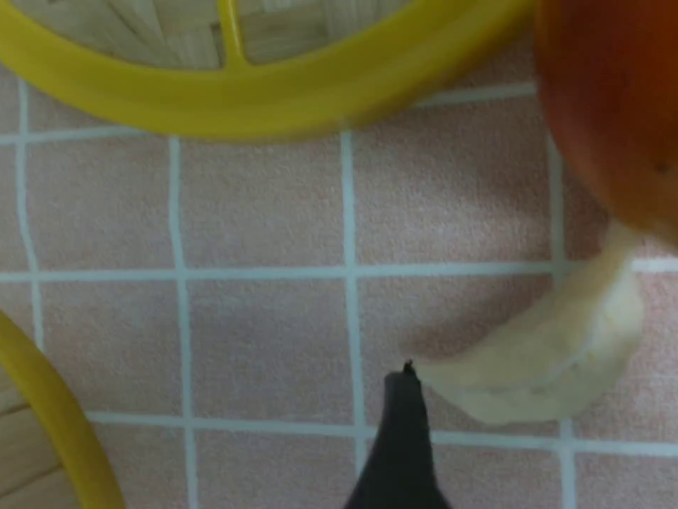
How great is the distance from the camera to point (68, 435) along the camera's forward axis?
17.5cm

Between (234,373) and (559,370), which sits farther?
(234,373)

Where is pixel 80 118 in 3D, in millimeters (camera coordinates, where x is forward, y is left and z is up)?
(187, 76, 40)

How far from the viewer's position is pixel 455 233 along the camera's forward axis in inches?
6.25

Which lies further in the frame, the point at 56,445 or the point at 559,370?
the point at 56,445

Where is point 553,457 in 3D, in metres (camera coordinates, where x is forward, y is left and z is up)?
(0.154, -0.051, -0.048)

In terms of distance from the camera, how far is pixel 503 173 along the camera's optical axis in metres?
0.155

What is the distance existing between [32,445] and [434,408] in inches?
4.13

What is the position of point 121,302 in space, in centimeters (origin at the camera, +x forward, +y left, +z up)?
(18.5, 6.4, -1.4)

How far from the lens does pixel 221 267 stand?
0.176 m

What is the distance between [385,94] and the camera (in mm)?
142

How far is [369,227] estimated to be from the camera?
16.4 centimetres

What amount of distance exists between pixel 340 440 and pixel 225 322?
4.5cm

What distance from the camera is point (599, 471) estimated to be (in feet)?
0.498

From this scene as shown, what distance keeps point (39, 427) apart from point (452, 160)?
129 mm

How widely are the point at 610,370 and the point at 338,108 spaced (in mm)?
86

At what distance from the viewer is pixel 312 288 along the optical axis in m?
0.169

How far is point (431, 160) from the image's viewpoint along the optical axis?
0.160 metres

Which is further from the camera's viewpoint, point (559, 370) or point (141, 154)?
point (141, 154)

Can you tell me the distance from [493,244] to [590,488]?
0.061 meters

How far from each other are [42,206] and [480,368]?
13.6 cm
